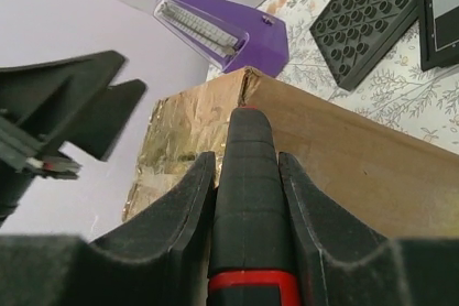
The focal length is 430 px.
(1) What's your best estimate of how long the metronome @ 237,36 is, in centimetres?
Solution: 20.4 centimetres
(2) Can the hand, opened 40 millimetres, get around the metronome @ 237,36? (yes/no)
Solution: no
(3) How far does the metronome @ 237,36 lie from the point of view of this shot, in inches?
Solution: 25.5 inches
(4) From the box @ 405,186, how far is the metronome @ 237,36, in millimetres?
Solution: 415 millimetres
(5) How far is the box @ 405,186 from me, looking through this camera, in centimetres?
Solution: 28.6 centimetres
